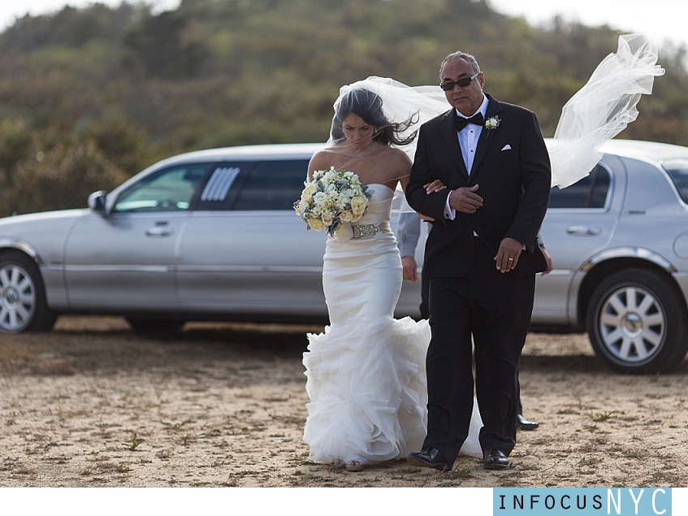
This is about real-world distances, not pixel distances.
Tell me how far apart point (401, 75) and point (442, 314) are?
5906 cm

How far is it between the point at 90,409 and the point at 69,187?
14852 mm

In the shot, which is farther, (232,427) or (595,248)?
(595,248)

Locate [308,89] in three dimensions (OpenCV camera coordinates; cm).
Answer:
(-121, -568, 6681)

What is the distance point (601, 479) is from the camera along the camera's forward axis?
8.50 meters

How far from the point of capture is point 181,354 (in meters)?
17.2

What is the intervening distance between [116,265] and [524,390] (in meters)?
4.66

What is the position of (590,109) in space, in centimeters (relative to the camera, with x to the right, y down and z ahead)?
(132, -80, 1058)

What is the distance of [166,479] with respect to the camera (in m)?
8.93

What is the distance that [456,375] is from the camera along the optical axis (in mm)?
9142

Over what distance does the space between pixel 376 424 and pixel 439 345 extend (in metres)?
0.47

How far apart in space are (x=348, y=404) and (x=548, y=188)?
144 centimetres

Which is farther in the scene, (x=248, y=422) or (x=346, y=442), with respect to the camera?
(x=248, y=422)

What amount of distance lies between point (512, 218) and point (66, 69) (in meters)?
67.6

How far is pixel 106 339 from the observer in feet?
59.5

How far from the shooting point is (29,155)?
108 feet

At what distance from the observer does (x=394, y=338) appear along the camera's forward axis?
9618 millimetres

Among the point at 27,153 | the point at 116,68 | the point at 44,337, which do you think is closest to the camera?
the point at 44,337

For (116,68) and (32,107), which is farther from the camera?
(116,68)

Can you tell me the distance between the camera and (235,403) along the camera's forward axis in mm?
13342

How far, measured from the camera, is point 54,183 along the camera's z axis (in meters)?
26.9

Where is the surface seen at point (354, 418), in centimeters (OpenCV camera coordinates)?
(5, 76, 934)

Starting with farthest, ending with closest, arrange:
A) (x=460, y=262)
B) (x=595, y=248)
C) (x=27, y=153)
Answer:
(x=27, y=153)
(x=595, y=248)
(x=460, y=262)
